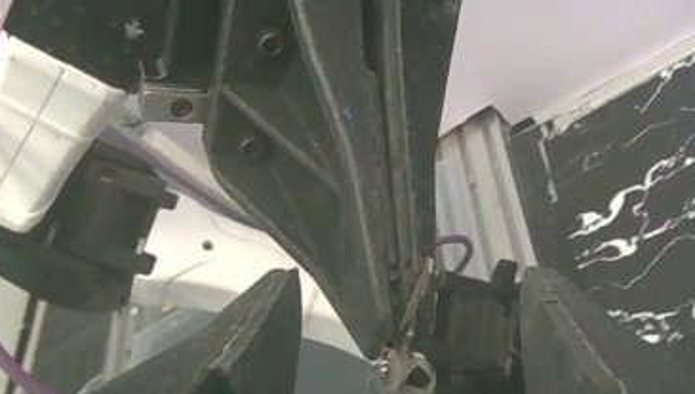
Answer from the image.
For this image, determine the depth of the spot at pixel (x=360, y=385). Answer: 0.781 m.
For this image, determine the depth of the spot at pixel (x=541, y=128). Answer: 0.809 m.
For this image, determine the depth of the spot at pixel (x=646, y=37). Answer: 0.798 m.
For this image, determine the depth of the spot at pixel (x=315, y=153). Answer: 0.191 m.
For this image, determine the depth of the spot at pixel (x=145, y=61). Answer: 0.322 m.
For this image, determine the depth of the spot at pixel (x=301, y=381). Answer: 0.835 m.
From this vantage point, how far off is the spot at pixel (x=210, y=73)? Answer: 0.222 m.
Measure the spot at pixel (x=541, y=128) to the spot at pixel (x=210, y=73), straight line. Answer: 0.632 m.
